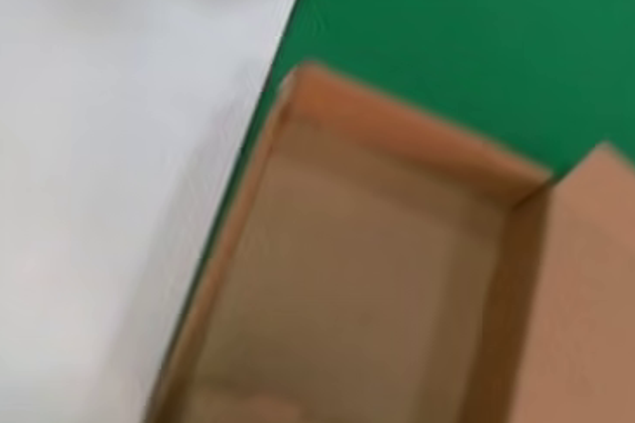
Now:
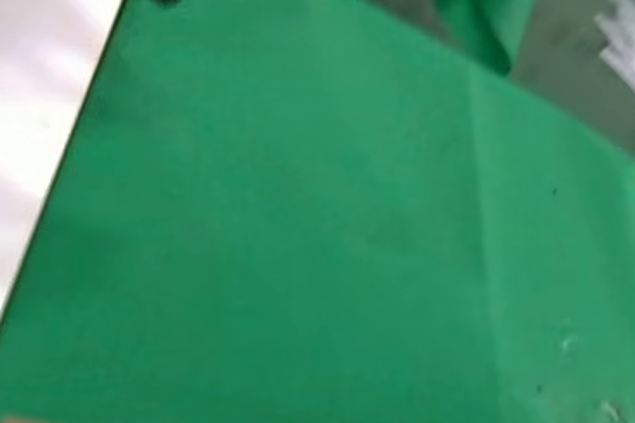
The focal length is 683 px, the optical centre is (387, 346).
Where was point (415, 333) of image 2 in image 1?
[601, 69]
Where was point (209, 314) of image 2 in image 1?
[437, 24]
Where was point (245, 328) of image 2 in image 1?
[463, 39]
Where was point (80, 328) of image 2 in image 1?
[346, 19]
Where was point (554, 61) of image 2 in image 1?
out of view
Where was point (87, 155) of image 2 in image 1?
out of view
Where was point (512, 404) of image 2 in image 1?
out of view
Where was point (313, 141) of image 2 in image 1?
out of view
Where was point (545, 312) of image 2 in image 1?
out of view
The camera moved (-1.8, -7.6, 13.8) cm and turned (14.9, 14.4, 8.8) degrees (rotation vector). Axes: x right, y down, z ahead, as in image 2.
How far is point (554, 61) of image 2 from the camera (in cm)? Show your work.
Same point in image 1: out of view, so can't triangulate
Depth by eye: about 247.3 cm
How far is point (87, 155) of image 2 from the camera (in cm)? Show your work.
Same point in image 1: out of view, so can't triangulate
Depth by eye: about 38.9 cm
